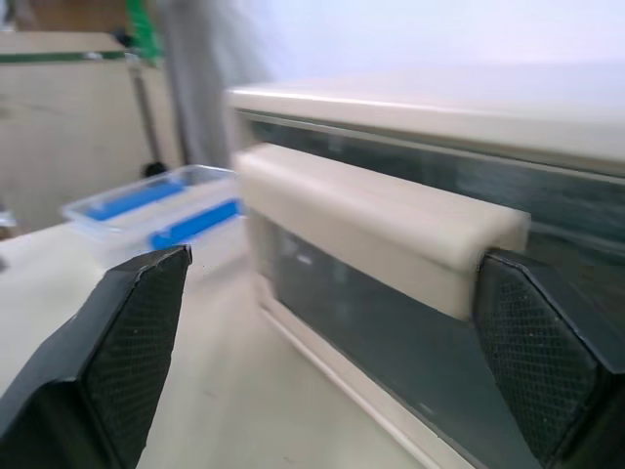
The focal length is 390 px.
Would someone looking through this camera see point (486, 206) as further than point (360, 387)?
No

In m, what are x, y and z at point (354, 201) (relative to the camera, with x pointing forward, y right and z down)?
(0.128, 0.016, -0.011)

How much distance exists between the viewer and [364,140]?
0.536 ft

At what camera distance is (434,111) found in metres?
0.126

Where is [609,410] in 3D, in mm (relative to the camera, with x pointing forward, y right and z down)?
(57, 45, 26)

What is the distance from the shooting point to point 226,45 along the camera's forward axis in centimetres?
83.8

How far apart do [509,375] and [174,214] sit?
0.378 metres

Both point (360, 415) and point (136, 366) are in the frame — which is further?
point (360, 415)

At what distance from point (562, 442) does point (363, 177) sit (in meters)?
0.102

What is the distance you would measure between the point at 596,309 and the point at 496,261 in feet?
0.071

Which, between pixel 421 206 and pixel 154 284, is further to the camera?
pixel 421 206

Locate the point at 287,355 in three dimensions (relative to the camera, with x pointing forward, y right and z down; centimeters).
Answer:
(31.6, -1.6, 9.9)

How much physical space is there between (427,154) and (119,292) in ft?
0.362

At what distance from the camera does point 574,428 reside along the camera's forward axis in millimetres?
61

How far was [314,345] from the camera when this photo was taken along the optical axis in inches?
10.69

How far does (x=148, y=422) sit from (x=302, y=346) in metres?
0.216

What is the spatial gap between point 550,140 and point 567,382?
0.066 meters

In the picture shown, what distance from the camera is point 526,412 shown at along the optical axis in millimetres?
72

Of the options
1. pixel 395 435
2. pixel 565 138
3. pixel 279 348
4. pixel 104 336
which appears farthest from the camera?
pixel 279 348

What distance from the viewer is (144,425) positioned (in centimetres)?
7.2

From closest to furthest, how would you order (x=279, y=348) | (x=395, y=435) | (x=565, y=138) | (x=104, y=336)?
(x=104, y=336) < (x=565, y=138) < (x=395, y=435) < (x=279, y=348)

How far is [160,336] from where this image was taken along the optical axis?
7.8 cm

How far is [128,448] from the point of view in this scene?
2.59 inches
